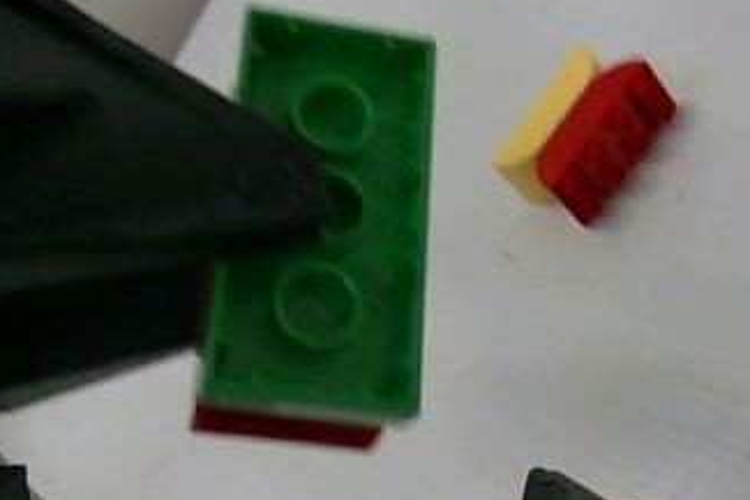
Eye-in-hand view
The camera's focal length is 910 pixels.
[request] Would the yellow block seen at (515, 157) survive a crop that discards everything to the right of the gripper?
[reply] No.
[request] If the arm swaps the places of the yellow block seen at (515, 157) and the green brick seen at (317, 323), which way does the yellow block seen at (515, 157) travel in the image, left or right?
[reply] Left.
[request] Suppose the picture is drawn on a screen starting at its bottom row. Which shows up first, the green brick seen at (317, 323) or the yellow block seen at (515, 157)?
[reply] The green brick.
[request] Viewed upside down, would the yellow block seen at (515, 157) look lower in the photo than the green brick seen at (317, 323)?
[reply] Yes.
[request] If depth is the z coordinate along the optical axis, pointing away from the lens, is the depth of the green brick seen at (317, 323) lower than that of the red block seen at (615, 123)?
[reply] Yes.
[request] Does nudging the red block seen at (615, 123) on its left side, as the camera sees it, move it closer or farther, relative to the green brick seen at (317, 323)?
[reply] Farther.
